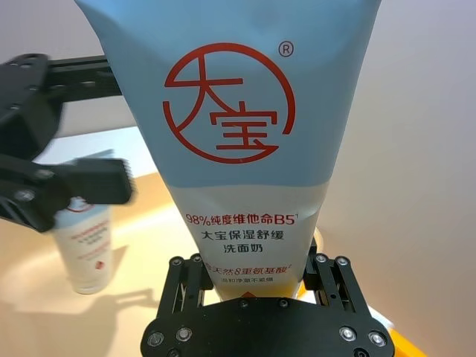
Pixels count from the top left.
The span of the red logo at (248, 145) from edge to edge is 3.6 cm.
